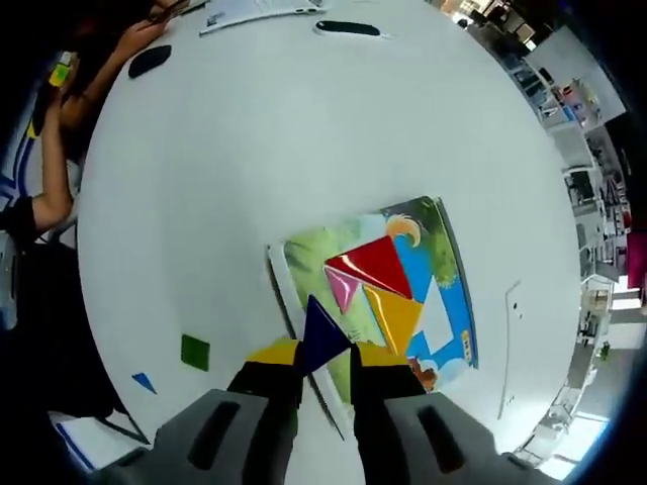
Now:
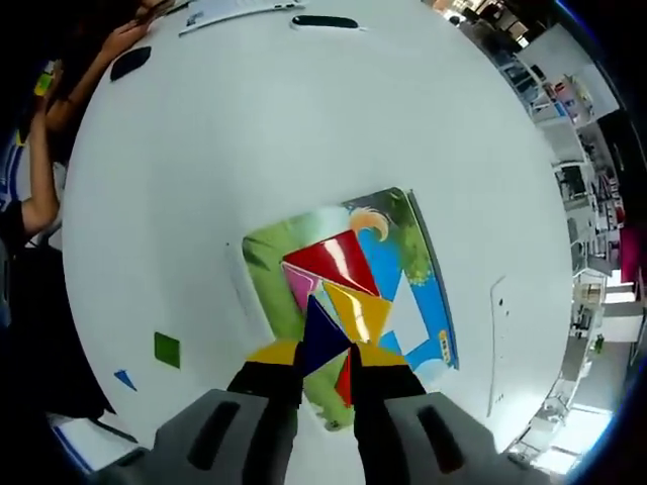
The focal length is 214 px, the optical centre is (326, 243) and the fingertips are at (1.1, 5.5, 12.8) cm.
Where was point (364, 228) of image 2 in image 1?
[399, 234]
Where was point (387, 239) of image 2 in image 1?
[419, 245]
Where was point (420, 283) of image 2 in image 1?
[447, 286]
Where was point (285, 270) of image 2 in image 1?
[327, 273]
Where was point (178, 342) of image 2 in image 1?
[208, 345]
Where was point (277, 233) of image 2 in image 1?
[317, 238]
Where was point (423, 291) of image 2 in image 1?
[449, 294]
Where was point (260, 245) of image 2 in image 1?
[301, 248]
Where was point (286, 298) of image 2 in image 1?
[328, 301]
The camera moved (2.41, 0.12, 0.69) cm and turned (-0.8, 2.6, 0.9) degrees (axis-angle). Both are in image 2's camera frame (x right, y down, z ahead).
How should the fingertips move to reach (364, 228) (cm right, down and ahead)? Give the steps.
Same point in image 1: (399, 234)
Lens distortion: too large to triangulate
Depth ≈ 17.6 cm
Right of the camera = (x − centre x) × depth ÷ focal length = (364 − 326) × 17.6 ÷ 214 = 3.1 cm
Down from the camera = (y − centre y) × depth ÷ focal length = (228 − 243) × 17.6 ÷ 214 = -1.2 cm
From the fingertips = (right, down, depth) − fingertips = (3.1, -1.2, 17.6) − (1.1, 5.5, 12.8) = (2.0, -6.7, 4.8) cm
Would closing now pinch that exact spot? no
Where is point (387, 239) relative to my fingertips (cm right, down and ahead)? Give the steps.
Same point in image 1: (419, 245)
Lens distortion: too large to triangulate
Depth ≈ 17.8 cm
Right of the camera ≈ 5.3 cm
Down from the camera ≈ -0.3 cm
From the fingertips = (right, down, depth) − fingertips = (5.3, -0.3, 17.8) − (1.1, 5.5, 12.8) = (4.2, -5.8, 5.0) cm
Would closing now pinch that exact spot? no
